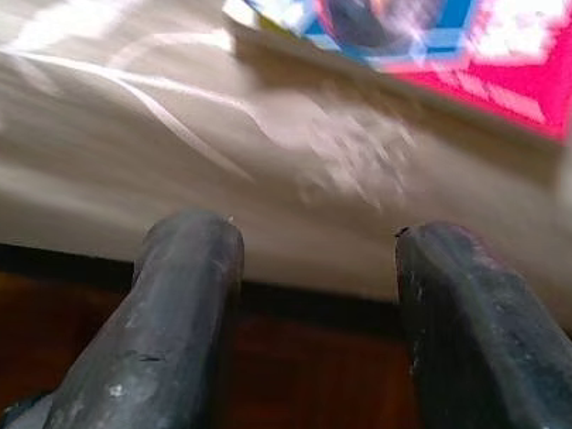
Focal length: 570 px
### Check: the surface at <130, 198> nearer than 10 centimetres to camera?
No

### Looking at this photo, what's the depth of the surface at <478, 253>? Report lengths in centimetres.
8.1 centimetres

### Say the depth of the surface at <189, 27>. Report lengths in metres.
0.214 metres

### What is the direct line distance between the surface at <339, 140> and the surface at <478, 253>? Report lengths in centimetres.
14.6 centimetres

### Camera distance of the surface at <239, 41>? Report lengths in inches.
8.5 inches

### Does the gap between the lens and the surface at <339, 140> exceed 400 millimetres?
No

